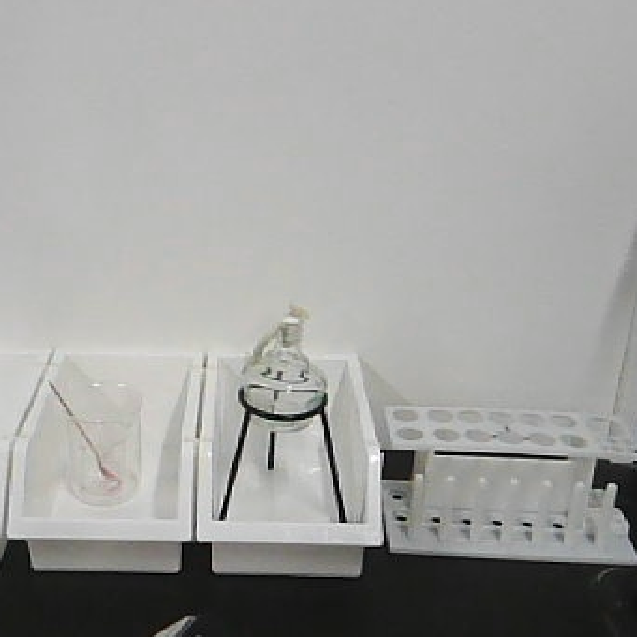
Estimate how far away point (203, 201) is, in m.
0.89
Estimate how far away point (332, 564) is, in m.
0.79
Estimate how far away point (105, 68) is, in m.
0.84
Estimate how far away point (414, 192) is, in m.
0.87
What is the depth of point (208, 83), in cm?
84.0
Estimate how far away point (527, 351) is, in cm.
94.2
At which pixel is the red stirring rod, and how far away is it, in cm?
(111, 474), 92.1 cm
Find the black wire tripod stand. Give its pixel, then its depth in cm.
(321, 413), 95.9 cm
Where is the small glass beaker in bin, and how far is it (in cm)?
(107, 418), 96.3 cm
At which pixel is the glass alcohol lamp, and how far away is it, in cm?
(280, 394), 83.2 cm
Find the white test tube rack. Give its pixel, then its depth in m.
(497, 482), 0.864 m
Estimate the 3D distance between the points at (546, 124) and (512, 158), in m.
0.04
